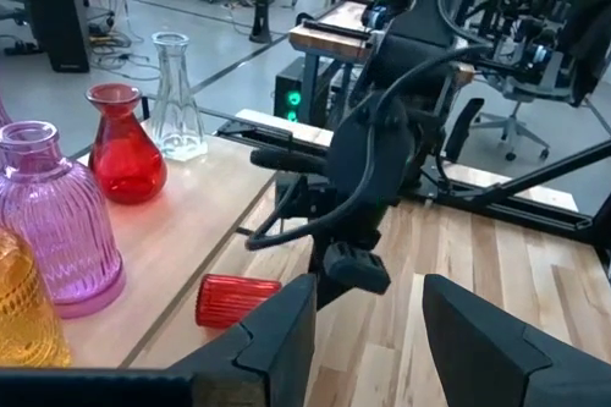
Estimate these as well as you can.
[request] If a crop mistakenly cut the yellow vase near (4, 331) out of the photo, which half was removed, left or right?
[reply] left
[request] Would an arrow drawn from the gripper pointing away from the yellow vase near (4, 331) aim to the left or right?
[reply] right
